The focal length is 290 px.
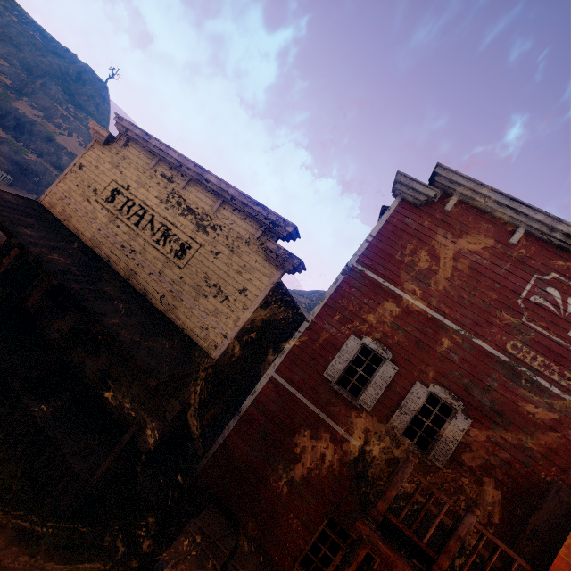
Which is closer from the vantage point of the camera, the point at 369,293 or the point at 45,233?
the point at 369,293

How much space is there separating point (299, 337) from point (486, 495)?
18.6ft

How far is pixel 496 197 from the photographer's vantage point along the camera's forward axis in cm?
800

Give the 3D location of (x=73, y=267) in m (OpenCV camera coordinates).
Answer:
(-6.23, -0.54, 8.39)

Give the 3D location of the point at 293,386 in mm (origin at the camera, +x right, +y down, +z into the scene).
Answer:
(237, 2831, 7980)

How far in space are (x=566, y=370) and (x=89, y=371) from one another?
13269 mm

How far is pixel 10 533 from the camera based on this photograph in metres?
5.50

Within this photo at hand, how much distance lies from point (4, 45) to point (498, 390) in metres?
68.2

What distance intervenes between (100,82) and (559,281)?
72960mm

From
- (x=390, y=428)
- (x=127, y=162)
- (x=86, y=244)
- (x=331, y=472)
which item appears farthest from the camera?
(x=127, y=162)

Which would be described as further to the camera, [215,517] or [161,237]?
[161,237]

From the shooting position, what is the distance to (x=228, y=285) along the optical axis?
902cm

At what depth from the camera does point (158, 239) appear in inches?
391

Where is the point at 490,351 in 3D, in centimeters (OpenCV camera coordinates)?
(525, 168, 732)

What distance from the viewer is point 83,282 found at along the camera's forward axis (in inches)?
315

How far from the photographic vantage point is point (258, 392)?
26.5ft

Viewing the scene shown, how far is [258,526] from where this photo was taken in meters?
7.26

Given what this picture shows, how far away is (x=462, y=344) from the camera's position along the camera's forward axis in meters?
7.48

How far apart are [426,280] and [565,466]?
5111 mm

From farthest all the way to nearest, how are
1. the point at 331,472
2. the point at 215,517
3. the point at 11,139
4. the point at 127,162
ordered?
1. the point at 11,139
2. the point at 127,162
3. the point at 331,472
4. the point at 215,517

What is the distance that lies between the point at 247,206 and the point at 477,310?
738 cm

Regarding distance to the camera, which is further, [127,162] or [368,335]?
[127,162]

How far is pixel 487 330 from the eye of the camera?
7473 mm
